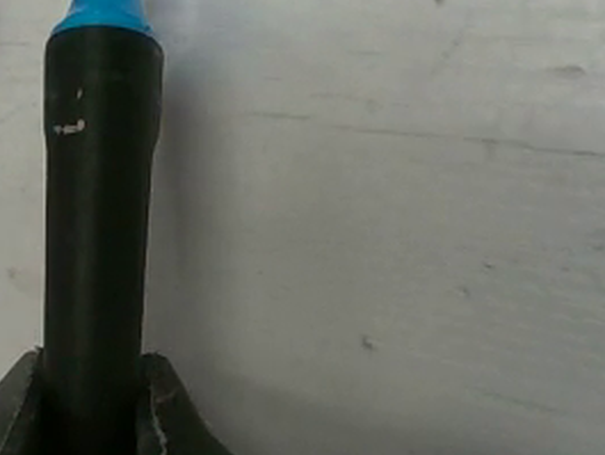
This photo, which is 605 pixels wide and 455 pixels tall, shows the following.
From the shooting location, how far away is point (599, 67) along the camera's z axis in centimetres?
12.4

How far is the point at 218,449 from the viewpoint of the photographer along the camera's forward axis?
0.334 ft

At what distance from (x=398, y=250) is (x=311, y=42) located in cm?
3.4

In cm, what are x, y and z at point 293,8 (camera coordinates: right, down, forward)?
(-0.2, -3.3, 13.9)

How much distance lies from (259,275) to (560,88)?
0.05m

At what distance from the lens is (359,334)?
0.451ft

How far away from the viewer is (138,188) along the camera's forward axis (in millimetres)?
121

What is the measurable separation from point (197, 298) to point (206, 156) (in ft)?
0.08

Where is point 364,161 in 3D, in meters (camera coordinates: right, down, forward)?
(0.008, -0.010, 0.136)

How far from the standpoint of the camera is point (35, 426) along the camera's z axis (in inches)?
4.57

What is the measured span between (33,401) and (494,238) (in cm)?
6.7

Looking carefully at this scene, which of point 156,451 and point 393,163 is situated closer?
point 156,451

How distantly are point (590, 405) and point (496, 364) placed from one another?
0.01 m

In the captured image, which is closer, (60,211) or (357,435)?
(60,211)

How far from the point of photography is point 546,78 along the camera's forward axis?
126mm

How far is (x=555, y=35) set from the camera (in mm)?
125

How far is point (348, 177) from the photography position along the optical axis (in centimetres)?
13.7

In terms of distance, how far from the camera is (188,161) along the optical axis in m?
0.15

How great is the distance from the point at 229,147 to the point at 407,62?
0.03 meters

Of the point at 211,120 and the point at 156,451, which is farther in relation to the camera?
the point at 211,120

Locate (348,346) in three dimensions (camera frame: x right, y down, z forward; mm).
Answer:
(7, 18, 138)
